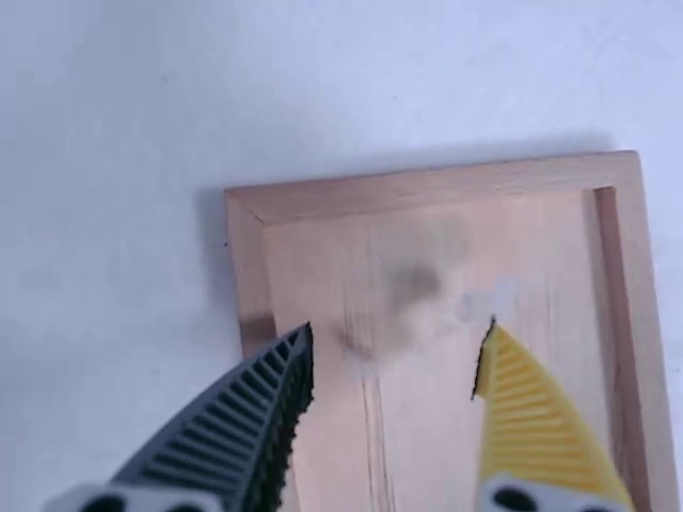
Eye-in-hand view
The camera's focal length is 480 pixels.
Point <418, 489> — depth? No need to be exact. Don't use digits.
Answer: one hundred forty-two millimetres
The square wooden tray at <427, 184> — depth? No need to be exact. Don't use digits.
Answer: one hundred thirty-six millimetres
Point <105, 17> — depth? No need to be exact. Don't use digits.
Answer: one hundred twenty-eight millimetres
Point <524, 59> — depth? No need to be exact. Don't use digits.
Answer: one hundred forty-six millimetres
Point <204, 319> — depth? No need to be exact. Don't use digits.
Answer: one hundred thirty-three millimetres
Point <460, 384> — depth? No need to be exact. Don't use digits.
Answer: one hundred forty-four millimetres
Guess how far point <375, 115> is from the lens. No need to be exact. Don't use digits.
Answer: one hundred thirty-nine millimetres
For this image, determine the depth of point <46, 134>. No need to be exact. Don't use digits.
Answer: one hundred twenty-six millimetres
